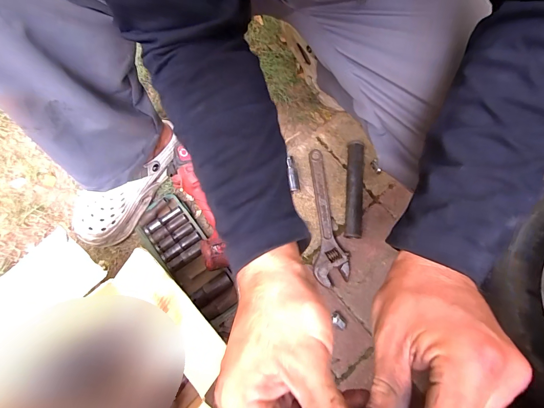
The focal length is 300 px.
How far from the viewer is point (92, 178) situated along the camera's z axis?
1.496ft

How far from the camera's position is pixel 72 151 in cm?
39.4

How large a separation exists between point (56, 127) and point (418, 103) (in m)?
0.444

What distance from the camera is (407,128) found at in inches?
15.76

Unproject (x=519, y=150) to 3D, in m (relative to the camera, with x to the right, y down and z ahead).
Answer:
(0.173, -0.037, 0.211)

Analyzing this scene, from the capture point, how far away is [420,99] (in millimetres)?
376

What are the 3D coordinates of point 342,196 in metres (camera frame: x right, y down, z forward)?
(0.150, -0.017, 0.639)

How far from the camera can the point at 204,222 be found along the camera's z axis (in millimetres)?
620

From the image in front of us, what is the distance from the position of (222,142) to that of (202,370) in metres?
0.254

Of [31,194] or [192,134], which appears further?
[31,194]

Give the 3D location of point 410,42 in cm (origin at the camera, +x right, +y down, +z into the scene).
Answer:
(17.4, -20.3, 38.0)

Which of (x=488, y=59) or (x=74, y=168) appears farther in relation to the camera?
(x=74, y=168)

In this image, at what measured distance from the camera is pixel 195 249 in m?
0.575

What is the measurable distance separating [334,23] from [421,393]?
1.394ft

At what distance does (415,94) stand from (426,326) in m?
0.303

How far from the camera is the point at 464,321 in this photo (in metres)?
0.170

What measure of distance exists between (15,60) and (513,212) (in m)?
0.434

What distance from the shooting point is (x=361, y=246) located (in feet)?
2.004

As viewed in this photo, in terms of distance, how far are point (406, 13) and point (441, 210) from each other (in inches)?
11.65

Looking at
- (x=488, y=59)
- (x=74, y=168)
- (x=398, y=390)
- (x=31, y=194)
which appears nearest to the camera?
(x=398, y=390)

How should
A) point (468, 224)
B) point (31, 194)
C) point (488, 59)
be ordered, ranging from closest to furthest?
point (468, 224) < point (488, 59) < point (31, 194)

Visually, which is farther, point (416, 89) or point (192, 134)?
point (416, 89)

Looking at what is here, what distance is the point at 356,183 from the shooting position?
61.8 centimetres
